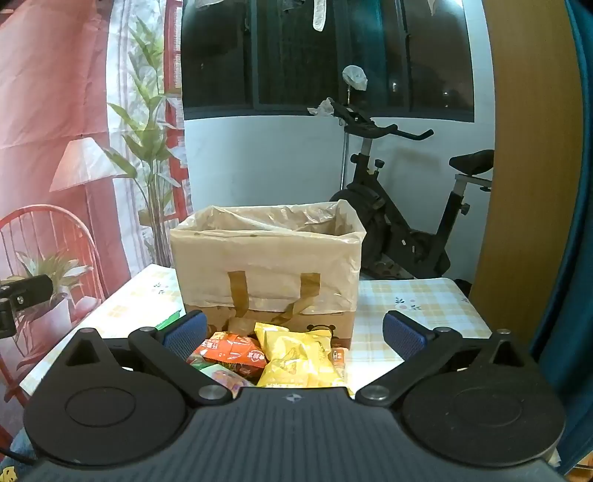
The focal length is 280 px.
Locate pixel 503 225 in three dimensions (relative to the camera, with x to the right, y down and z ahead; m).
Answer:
(0.623, -0.062, 0.651)

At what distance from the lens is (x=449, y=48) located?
1067 mm

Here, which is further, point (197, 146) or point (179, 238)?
point (197, 146)

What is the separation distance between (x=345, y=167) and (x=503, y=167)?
4.206 ft

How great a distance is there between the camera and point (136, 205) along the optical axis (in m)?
0.76

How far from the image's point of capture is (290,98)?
1.59 m

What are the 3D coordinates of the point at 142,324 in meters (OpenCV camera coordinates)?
(-0.334, 0.172, 0.527)

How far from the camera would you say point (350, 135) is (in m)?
1.78

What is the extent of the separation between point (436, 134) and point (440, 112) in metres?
0.16

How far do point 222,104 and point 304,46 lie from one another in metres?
0.76

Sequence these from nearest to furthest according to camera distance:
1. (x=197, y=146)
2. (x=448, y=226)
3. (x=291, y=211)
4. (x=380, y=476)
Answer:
1. (x=380, y=476)
2. (x=291, y=211)
3. (x=448, y=226)
4. (x=197, y=146)

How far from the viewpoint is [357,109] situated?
1.43 metres

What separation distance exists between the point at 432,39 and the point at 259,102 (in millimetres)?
1140

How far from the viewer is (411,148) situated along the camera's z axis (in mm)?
1410

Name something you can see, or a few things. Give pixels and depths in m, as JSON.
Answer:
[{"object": "yellow snack bag", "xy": [297, 356], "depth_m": 0.340}, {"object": "lined cardboard box", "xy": [267, 260], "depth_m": 0.395}]

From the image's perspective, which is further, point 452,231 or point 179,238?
point 452,231

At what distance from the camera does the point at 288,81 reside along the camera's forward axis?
5.109 feet

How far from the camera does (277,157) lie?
154.4 cm
